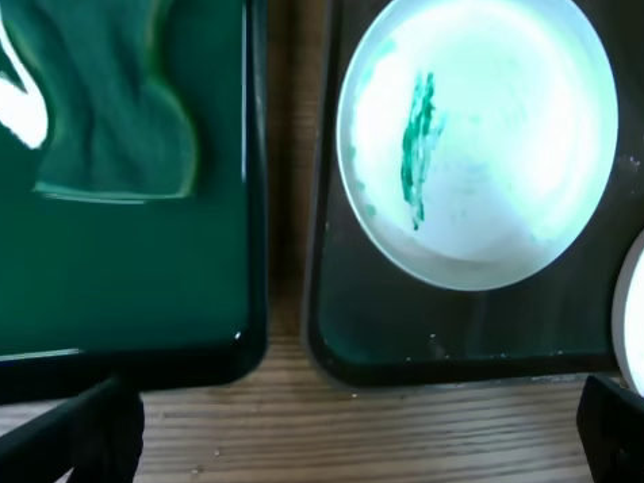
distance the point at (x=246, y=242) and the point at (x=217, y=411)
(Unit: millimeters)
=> approx 107 millimeters
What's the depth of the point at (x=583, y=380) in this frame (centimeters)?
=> Around 32.2 centimeters.
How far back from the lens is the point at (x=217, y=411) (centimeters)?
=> Close to 27.2 centimeters.
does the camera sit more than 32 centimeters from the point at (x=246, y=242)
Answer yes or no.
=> No
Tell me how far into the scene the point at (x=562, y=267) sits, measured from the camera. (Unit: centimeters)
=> 30.0 centimeters, roughly.
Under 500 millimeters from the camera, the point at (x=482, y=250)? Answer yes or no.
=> Yes
